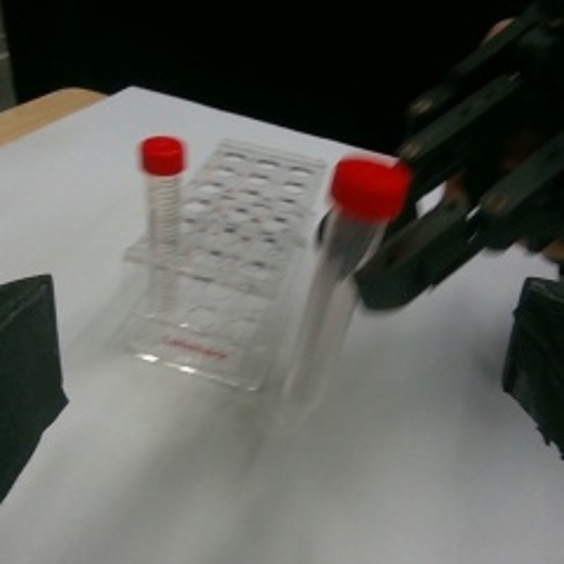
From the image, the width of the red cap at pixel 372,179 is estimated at 21 mm.
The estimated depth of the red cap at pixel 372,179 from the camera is 137 mm.
